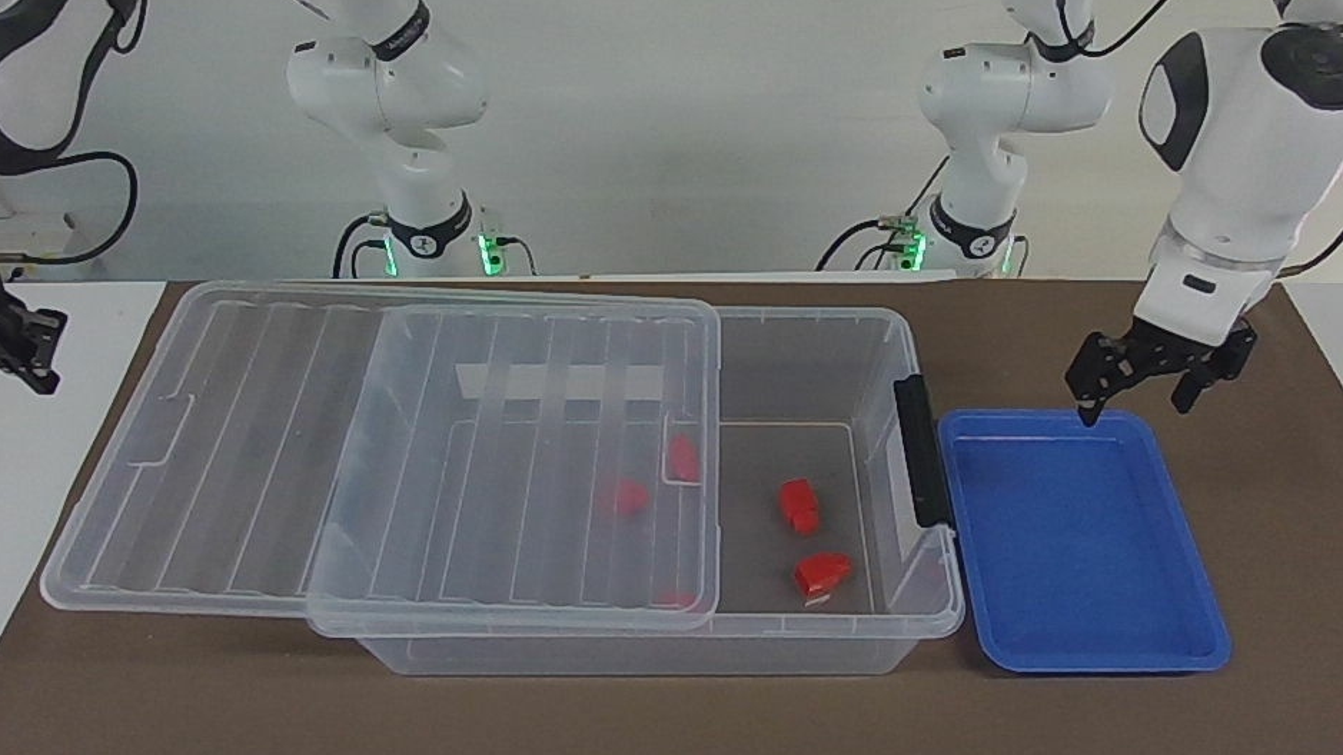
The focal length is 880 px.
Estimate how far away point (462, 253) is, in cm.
132.6
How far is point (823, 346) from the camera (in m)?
1.18
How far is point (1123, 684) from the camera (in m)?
0.91
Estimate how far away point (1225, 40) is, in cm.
61.5
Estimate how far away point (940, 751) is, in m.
0.87
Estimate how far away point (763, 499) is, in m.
1.03
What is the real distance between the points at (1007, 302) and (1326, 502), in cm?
45.6
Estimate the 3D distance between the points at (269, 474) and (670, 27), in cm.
115.4
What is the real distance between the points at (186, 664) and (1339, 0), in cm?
118.1
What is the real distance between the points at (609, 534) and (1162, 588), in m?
0.62
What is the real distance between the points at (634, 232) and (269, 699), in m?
1.33
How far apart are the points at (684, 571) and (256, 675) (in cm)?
47.5
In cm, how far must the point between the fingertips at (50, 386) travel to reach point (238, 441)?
17.4
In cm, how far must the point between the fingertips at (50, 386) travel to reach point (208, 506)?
19.6
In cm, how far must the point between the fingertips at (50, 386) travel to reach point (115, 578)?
21.0
